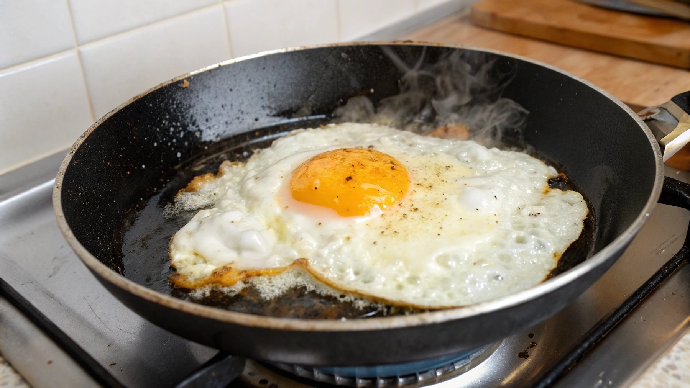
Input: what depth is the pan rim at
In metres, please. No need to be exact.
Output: 0.27 m
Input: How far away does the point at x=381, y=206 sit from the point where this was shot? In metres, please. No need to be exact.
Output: 0.38 m
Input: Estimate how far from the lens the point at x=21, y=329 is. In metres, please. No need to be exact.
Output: 0.35 m
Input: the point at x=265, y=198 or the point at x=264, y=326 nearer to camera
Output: the point at x=264, y=326
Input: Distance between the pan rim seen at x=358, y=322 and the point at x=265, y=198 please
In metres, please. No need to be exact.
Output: 0.14 m
